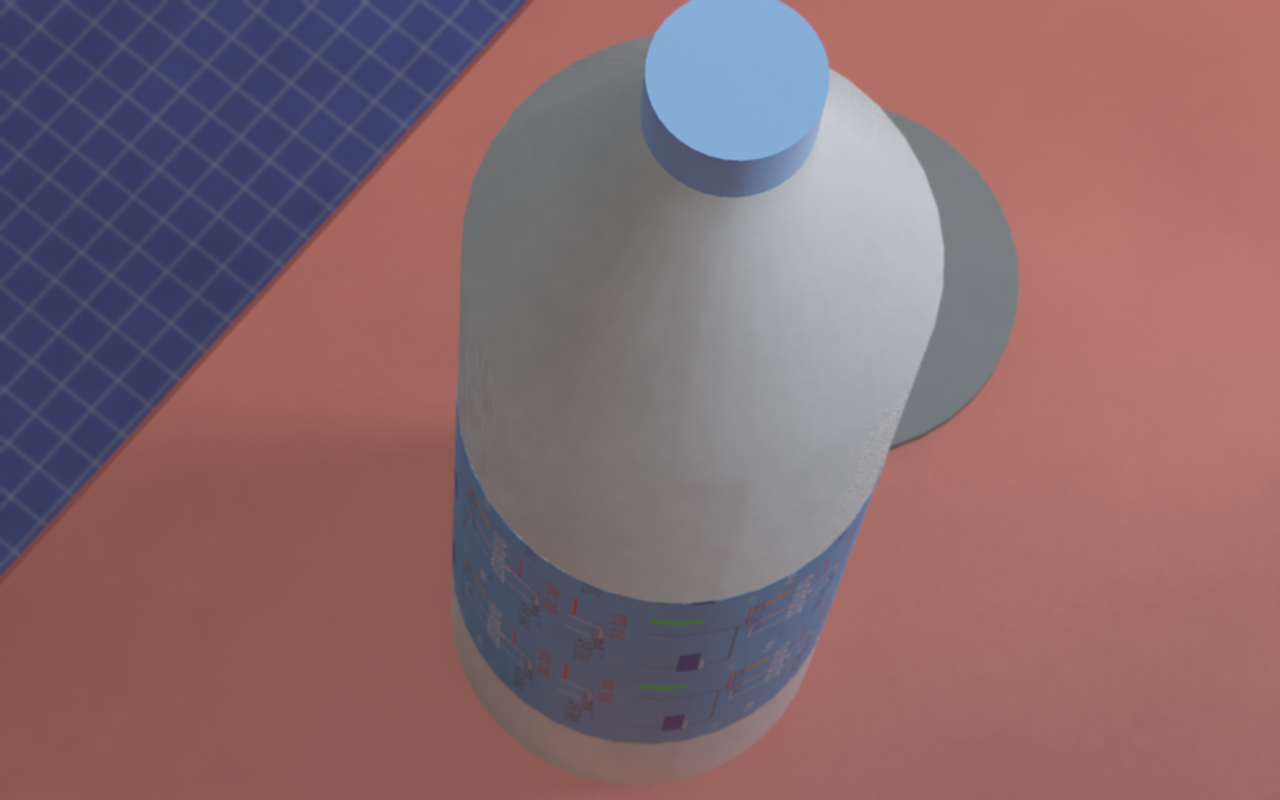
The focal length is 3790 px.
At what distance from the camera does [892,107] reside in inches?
37.54

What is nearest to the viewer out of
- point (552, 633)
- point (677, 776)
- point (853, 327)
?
point (853, 327)

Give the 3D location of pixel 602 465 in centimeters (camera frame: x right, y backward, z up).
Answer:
(-0.7, -67.7, -1.2)

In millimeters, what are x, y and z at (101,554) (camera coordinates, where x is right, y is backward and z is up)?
(-129, -904, -37)

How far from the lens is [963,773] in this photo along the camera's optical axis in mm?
898

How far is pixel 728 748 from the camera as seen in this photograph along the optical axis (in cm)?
88.2

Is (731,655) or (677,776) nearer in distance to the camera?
(731,655)

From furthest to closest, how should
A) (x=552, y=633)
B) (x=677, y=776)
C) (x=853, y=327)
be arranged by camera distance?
(x=677, y=776)
(x=552, y=633)
(x=853, y=327)

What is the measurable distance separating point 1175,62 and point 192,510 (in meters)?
0.27

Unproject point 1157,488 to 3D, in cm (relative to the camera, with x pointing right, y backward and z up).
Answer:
(12.6, -92.4, -2.2)

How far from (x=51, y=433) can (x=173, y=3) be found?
240mm

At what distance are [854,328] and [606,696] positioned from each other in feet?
0.59

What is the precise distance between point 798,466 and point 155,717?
0.27 meters

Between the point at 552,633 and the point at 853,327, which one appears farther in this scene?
the point at 552,633

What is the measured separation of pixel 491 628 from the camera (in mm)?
829

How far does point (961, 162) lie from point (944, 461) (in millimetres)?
78

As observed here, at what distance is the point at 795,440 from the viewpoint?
67.1 centimetres

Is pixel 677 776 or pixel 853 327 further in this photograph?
pixel 677 776

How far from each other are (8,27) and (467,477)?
1231mm

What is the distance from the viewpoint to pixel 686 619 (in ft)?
2.49

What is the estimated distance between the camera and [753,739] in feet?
2.93

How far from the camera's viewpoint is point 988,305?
933 mm

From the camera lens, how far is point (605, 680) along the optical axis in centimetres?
80.8
